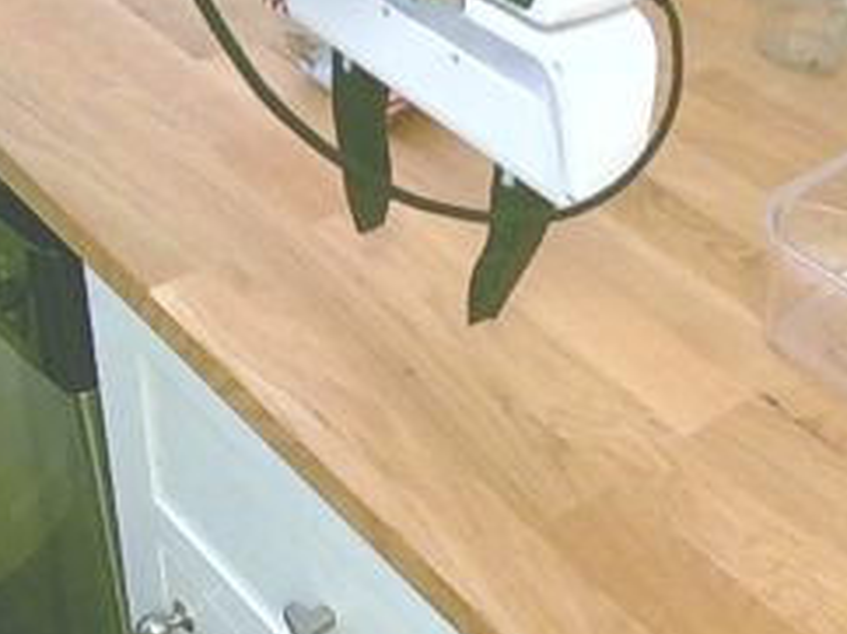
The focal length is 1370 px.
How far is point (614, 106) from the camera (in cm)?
52.3
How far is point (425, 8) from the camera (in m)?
0.57
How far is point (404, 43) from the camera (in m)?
0.58
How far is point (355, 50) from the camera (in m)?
0.61
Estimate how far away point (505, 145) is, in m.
0.56
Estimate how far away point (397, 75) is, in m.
0.59
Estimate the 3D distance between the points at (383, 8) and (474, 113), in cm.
6.5
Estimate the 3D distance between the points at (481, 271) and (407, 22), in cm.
11.4
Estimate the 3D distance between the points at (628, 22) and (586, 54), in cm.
2.7
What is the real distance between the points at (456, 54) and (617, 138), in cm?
7.9
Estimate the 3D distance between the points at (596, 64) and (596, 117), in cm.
2.1
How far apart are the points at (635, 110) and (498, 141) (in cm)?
6.1
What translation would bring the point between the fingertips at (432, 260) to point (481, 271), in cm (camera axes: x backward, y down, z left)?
4.6, 0.6, -2.6
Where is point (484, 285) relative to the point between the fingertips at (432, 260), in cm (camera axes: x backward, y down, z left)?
4.4, 1.2, -2.7
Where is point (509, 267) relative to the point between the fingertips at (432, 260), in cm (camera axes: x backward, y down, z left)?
4.5, 0.4, -3.8
